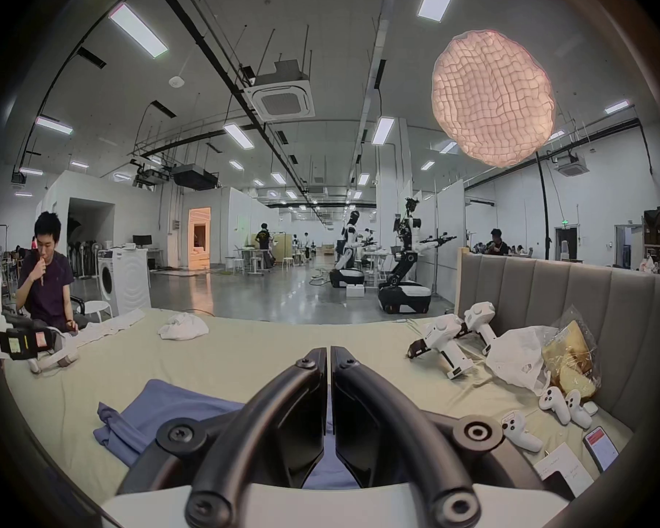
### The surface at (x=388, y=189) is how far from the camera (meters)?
5.776

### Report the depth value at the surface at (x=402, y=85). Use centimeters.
364.7

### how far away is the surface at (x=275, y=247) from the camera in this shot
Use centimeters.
692.2

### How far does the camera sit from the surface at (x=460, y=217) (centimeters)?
236.0

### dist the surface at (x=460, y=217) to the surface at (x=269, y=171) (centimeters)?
714.3

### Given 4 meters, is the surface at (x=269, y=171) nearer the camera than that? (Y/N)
N.

